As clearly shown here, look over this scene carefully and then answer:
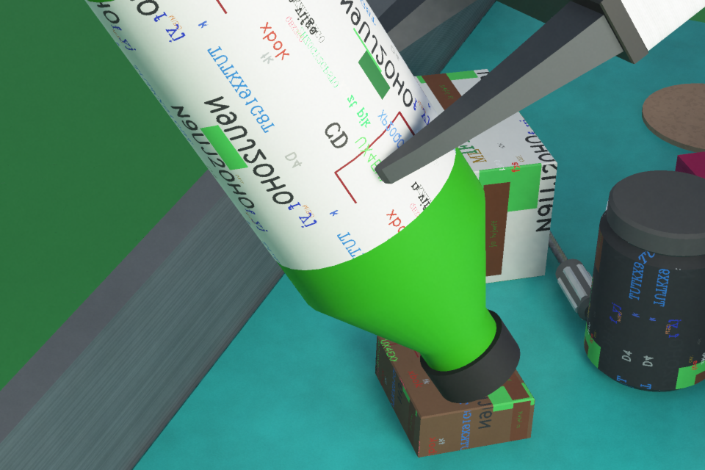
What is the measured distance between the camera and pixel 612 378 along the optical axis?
96.6cm

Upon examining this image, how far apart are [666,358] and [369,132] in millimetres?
518

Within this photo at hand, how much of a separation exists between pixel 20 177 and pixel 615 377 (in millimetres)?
1673

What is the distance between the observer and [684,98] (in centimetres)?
126.4

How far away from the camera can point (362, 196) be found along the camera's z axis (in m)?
0.472

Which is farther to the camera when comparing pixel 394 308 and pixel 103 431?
pixel 103 431

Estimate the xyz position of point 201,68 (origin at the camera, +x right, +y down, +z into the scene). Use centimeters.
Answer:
(-4.1, -4.5, 44.9)

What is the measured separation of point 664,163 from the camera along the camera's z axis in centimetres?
118.8

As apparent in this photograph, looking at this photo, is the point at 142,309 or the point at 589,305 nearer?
the point at 142,309

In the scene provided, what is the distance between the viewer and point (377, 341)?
3.133ft

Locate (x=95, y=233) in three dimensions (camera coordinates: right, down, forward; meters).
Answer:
(-0.367, -0.003, 2.373)

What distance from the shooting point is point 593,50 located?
1.517 ft

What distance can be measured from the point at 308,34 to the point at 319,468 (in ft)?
1.586

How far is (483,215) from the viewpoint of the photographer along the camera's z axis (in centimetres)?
50.3

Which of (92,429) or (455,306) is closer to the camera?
(455,306)

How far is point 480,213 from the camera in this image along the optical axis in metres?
0.500

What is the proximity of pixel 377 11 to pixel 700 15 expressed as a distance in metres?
2.027
